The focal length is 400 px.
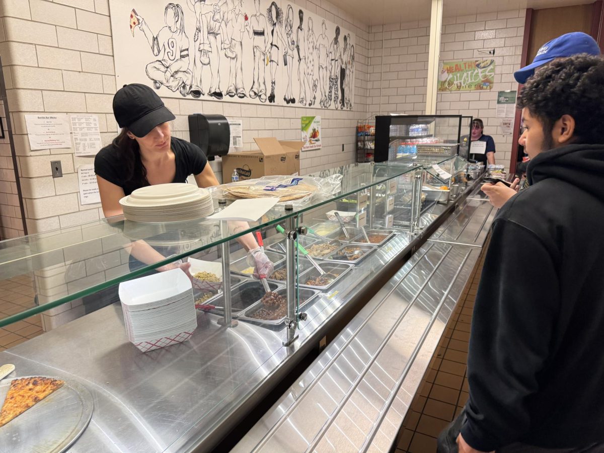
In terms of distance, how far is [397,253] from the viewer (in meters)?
2.41

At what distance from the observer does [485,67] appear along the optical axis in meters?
6.79

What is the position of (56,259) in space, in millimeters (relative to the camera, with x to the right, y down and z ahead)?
(-581, 78, 958)

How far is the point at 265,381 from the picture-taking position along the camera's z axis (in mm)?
1234

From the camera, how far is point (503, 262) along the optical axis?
0.96m

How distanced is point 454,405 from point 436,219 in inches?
58.6

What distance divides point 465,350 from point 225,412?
1877mm

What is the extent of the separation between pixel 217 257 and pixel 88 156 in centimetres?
207

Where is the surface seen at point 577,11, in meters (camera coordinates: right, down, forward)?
(4.27, -3.33, 6.27)

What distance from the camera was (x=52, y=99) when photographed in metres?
2.72

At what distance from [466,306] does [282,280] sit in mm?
2084

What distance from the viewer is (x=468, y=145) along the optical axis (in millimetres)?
5387

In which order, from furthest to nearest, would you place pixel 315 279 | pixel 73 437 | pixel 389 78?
pixel 389 78
pixel 315 279
pixel 73 437

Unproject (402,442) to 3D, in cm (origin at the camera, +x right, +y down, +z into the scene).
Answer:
(40, 87, 163)

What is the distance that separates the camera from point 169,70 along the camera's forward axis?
3557 mm

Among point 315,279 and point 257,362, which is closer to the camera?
point 257,362

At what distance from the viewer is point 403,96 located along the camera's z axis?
7480 millimetres

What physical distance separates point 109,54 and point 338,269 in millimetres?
2423

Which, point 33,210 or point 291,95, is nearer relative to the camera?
point 33,210

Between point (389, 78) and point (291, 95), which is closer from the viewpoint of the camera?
point (291, 95)

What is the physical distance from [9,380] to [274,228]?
90 cm

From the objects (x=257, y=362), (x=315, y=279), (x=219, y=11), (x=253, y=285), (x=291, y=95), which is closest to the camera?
(x=257, y=362)

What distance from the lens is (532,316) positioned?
93 centimetres
